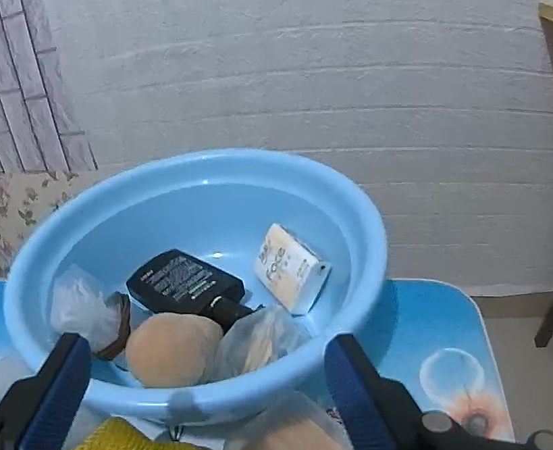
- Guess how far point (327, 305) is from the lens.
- 301 mm
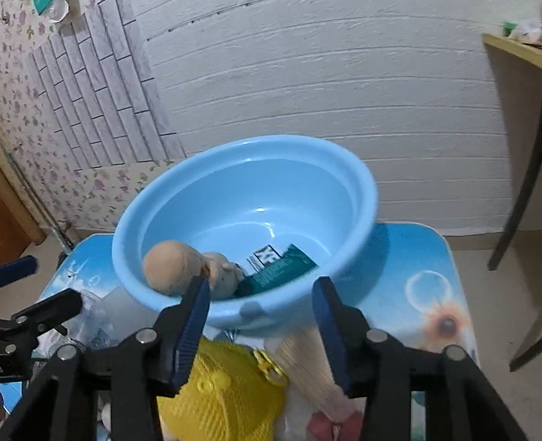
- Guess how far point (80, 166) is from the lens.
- 1005 mm
